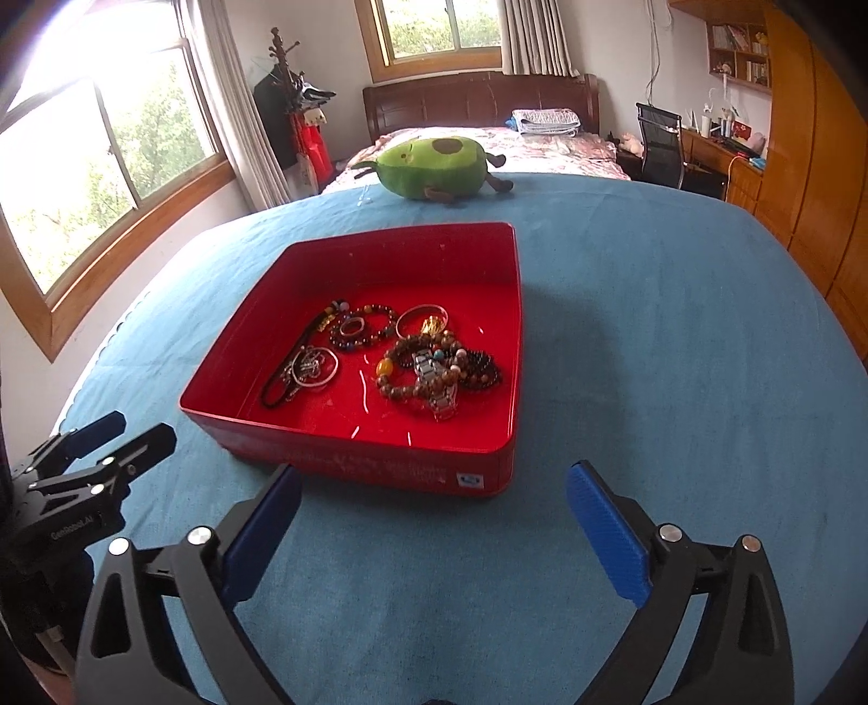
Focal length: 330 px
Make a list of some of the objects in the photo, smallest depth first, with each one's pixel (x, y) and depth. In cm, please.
red plastic box: [343, 428], 25.1 cm
black beaded bracelet: [483, 373], 25.3 cm
brown beaded bracelet: [446, 350], 26.9 cm
black cord necklace: [281, 378], 29.5 cm
brown beaded bracelet: [345, 332], 32.0 cm
green plush toy: [439, 170], 44.6 cm
black office chair: [663, 164], 145.2 cm
folded blanket: [558, 121], 161.8 cm
red bag: [312, 141], 178.4 cm
wooden bed: [483, 99], 187.5 cm

